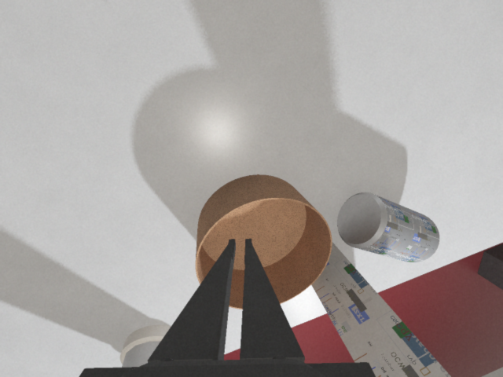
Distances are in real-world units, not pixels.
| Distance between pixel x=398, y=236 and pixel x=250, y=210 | 0.179 m |
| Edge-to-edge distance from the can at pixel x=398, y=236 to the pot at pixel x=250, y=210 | 0.038 m |
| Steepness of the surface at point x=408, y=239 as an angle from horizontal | 10° |
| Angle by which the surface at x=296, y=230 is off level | 0° |
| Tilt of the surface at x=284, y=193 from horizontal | 90° |
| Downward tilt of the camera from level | 64° |
